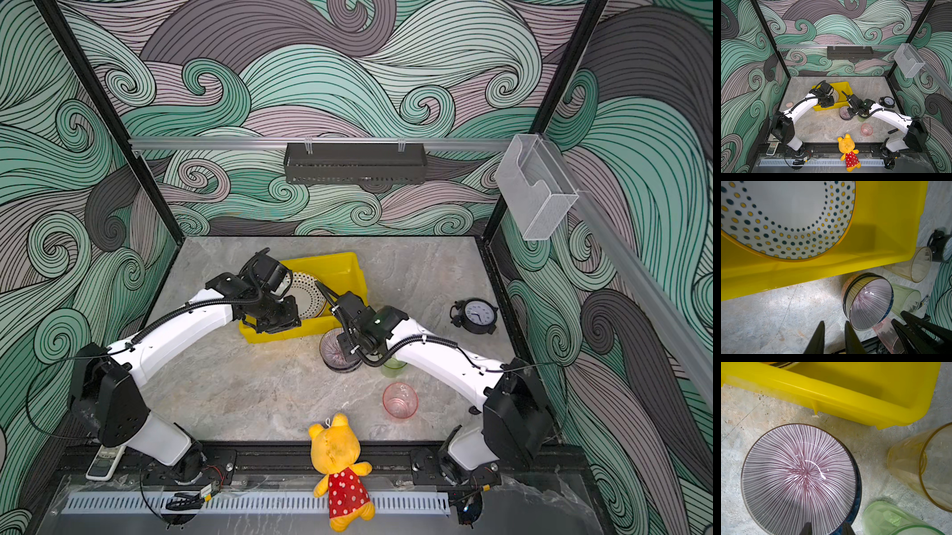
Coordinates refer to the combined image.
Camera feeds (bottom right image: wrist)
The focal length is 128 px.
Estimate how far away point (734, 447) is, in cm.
21.1
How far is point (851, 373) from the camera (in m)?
0.201
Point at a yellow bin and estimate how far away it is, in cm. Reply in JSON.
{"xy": [836, 394], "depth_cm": 11.1}
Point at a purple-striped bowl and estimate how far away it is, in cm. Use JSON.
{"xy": [799, 480], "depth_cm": 17.0}
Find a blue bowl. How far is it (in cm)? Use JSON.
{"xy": [857, 502], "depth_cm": 12.8}
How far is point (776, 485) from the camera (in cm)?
15.9
